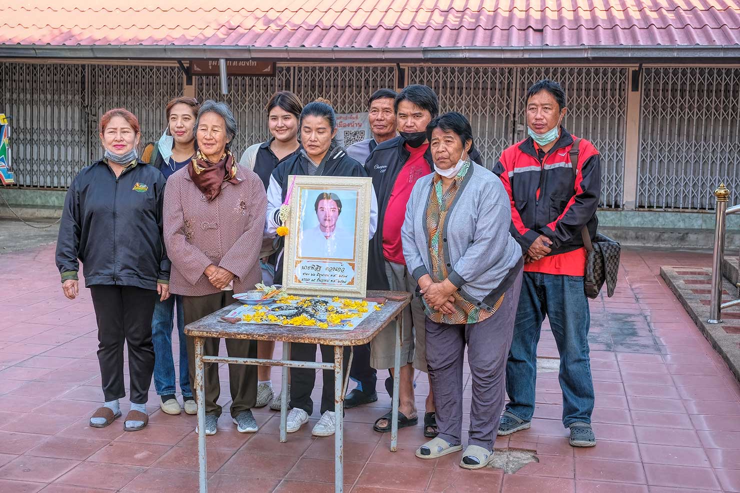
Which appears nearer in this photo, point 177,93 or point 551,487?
point 551,487

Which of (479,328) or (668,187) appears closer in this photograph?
(479,328)

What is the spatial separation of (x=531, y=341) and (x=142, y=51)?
813 cm

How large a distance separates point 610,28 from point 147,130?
23.4ft

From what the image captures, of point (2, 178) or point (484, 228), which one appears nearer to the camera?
point (484, 228)

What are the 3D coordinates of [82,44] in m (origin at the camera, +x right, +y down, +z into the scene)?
(-3.96, -2.80, 10.78)

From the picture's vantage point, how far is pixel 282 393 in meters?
4.24

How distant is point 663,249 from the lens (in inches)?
426

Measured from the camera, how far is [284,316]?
3.59 meters

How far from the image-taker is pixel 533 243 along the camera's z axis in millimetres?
4082

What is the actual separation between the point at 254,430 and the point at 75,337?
101 inches

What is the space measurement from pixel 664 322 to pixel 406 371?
11.2 feet

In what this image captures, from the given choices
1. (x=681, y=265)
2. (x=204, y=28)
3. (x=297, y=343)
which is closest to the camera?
(x=297, y=343)

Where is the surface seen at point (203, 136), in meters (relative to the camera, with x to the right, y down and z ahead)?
(-0.90, -0.59, 4.20)

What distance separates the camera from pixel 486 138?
11.5m

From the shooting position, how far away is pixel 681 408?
4730 mm

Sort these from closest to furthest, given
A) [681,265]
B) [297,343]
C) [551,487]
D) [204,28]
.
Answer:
[551,487] < [297,343] < [681,265] < [204,28]

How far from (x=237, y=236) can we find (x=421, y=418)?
1.52 metres

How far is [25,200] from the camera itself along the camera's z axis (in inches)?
508

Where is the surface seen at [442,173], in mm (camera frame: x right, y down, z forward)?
(362, -363, 3883)

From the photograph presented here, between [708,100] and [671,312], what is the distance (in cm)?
488

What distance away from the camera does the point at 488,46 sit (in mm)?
9734

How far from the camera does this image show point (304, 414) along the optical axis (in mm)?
4445
